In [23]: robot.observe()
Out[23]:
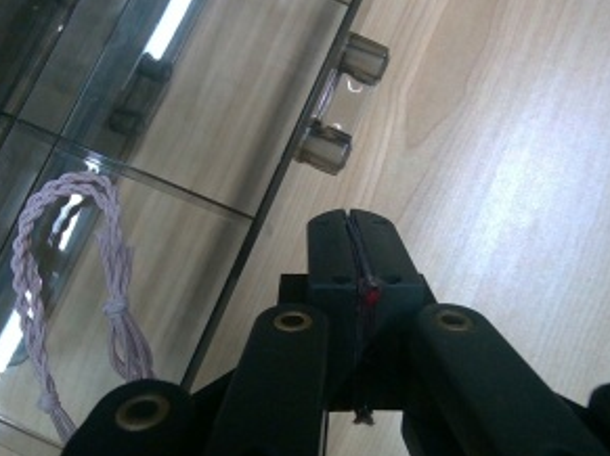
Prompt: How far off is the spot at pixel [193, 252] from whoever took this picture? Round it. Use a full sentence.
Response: From the viewpoint of this photo, the spot at pixel [193, 252] is 19cm away.

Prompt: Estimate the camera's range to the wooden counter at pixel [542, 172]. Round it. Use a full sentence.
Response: The z-distance from the camera to the wooden counter at pixel [542, 172] is 19cm.

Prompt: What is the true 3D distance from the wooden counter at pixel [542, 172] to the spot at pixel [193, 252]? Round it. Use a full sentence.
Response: The real-world distance between the wooden counter at pixel [542, 172] and the spot at pixel [193, 252] is approximately 15cm.

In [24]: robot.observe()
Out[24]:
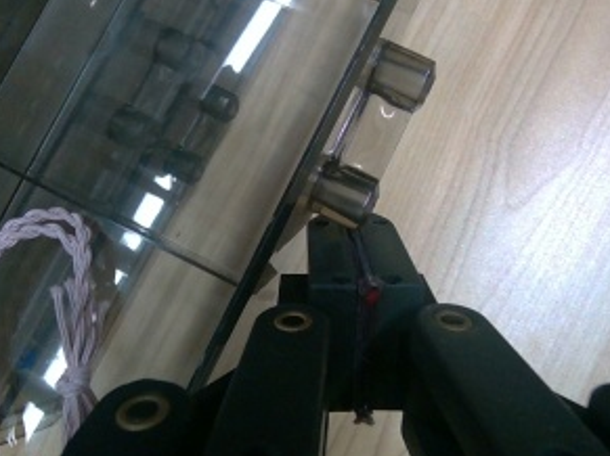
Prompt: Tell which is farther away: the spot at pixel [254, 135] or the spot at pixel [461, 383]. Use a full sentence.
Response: Of the spot at pixel [254, 135] and the spot at pixel [461, 383], the camera is farther from the spot at pixel [254, 135].

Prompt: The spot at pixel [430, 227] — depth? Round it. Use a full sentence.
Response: Measured from the camera, the spot at pixel [430, 227] is 16cm away.

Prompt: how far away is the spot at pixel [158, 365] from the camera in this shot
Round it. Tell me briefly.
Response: The spot at pixel [158, 365] sits 17cm from the camera.

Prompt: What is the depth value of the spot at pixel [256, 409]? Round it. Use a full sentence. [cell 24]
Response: From where the picture was taken, the spot at pixel [256, 409] is about 6cm away.

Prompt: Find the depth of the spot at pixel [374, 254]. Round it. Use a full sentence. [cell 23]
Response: From the lens, the spot at pixel [374, 254] is about 9cm away.

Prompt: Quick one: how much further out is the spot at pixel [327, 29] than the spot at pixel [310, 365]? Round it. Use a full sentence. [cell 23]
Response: Behind the spot at pixel [310, 365], at a greater camera distance, sits the spot at pixel [327, 29], by 14cm.

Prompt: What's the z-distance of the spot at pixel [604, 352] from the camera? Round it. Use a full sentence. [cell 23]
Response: Looking through the camera, the spot at pixel [604, 352] is about 18cm away.

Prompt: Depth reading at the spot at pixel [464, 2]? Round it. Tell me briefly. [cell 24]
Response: The spot at pixel [464, 2] is at a depth of 18cm.

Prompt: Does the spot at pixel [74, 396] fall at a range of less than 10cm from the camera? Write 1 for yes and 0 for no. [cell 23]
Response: 0

